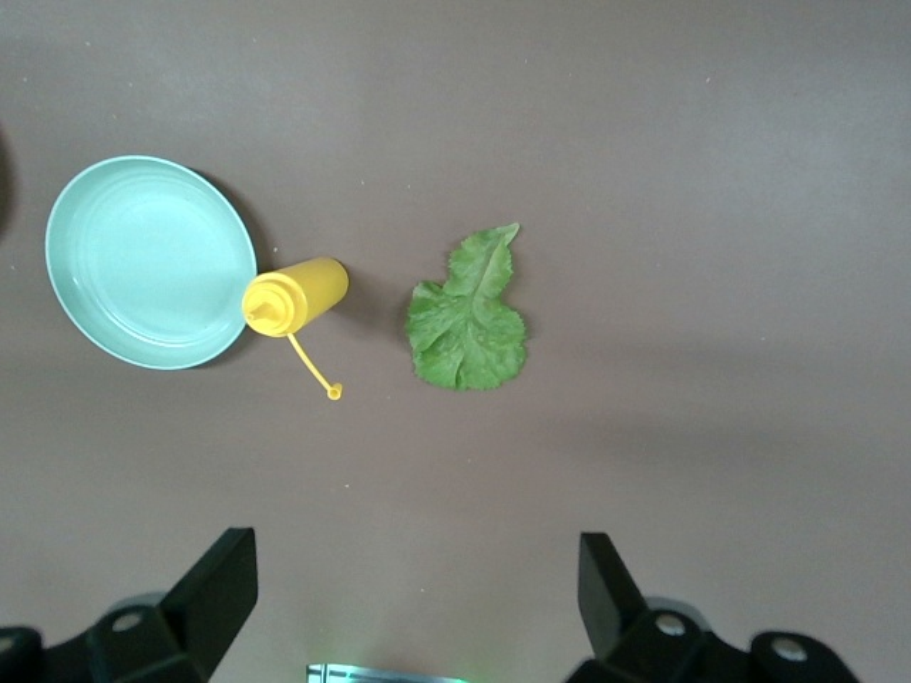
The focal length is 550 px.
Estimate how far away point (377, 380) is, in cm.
55.6
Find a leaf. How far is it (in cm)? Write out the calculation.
Position in the image: (466, 337)
Opposite edges: (460, 246), (470, 389)
Size in pixels = √((470 − 460)² + (389 − 246)²) = 143 px
Physical size ≈ 14.2 cm
Depth = focal length × physical size / size in pixels = 550 × 14.2 / 143 = 54.6 cm
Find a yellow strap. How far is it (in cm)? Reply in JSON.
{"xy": [333, 390], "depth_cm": 42.0}
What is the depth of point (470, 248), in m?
0.510
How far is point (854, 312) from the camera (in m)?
0.518
